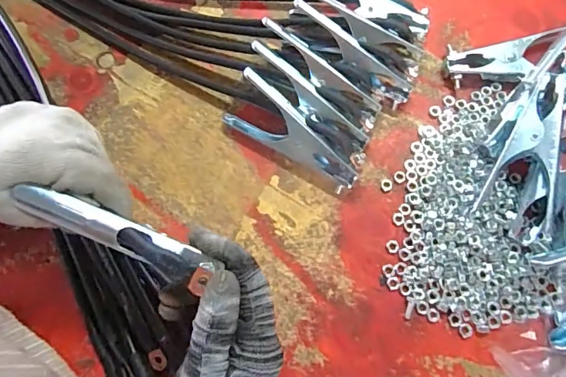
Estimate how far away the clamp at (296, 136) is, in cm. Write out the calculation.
Opposite edges: (245, 69), (349, 187)
Real size ≈ 14.4 cm
Size in pixels = √((349 - 245)² + (187 - 69)²) = 157 px
Focal length ≈ 440 px
Depth = focal length × real size / size in pixels = 440 × 14.4 / 157 = 40.4 cm
